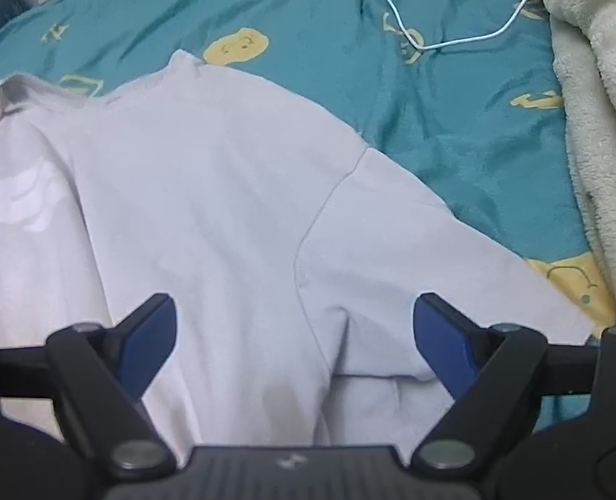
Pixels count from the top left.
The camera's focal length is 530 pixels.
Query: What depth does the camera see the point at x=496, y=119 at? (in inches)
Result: I'd estimate 16.5 in.
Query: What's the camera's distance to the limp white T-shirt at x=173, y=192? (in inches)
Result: Its depth is about 14.1 in.
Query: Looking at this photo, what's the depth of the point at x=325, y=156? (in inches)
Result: It's about 14.4 in away.
